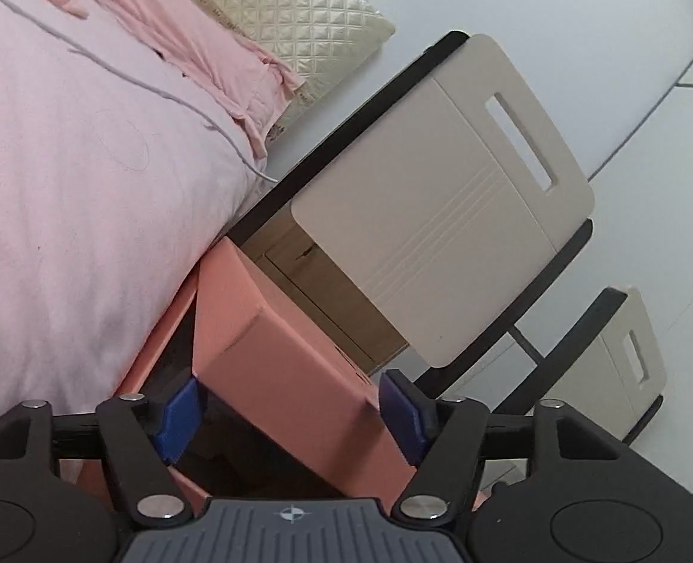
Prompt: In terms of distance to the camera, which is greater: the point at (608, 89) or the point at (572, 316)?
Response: the point at (608, 89)

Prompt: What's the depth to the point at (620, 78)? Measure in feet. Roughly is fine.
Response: around 4 ft

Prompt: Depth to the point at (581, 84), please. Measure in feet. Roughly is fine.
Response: around 4 ft

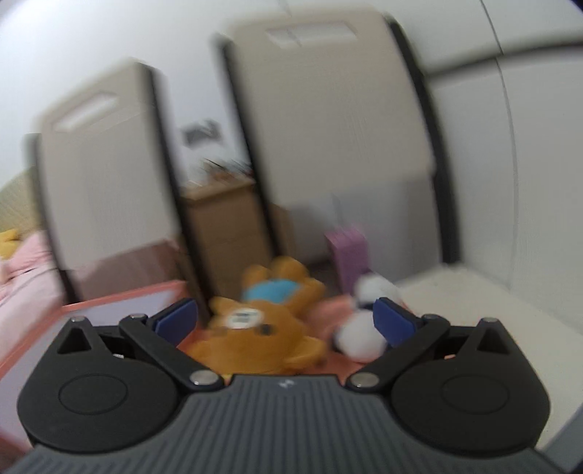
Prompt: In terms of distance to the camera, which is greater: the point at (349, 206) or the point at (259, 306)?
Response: the point at (349, 206)

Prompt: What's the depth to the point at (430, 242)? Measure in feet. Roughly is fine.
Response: around 2 ft

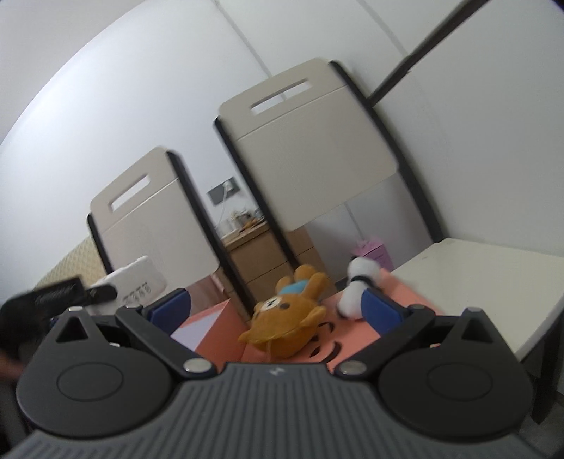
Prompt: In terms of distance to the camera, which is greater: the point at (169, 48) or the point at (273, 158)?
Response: the point at (169, 48)

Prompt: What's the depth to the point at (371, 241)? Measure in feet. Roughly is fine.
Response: around 4 ft

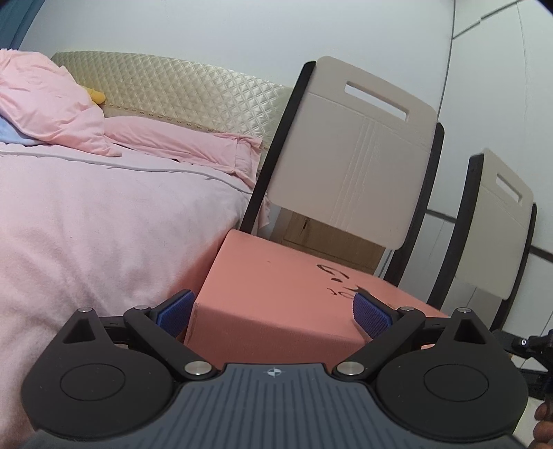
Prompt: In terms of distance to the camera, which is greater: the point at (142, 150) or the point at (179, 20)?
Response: the point at (179, 20)

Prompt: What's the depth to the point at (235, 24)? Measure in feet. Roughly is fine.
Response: around 4 ft

